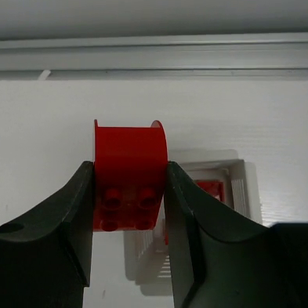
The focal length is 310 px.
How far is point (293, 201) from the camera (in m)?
0.280
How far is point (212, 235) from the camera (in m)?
0.063
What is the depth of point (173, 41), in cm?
32.5
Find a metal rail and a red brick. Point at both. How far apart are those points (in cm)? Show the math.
Metal rail: at (131, 57), depth: about 33.6 cm
Red brick: at (125, 146), depth: about 13.6 cm
Offset across the image: about 8.2 cm
Depth offset = 33.6 - 13.6 = 20.0 cm
Total distance = sqrt(offset across the image^2 + depth offset^2) = sqrt(8.2^2 + 20.0^2) = 21.6 cm
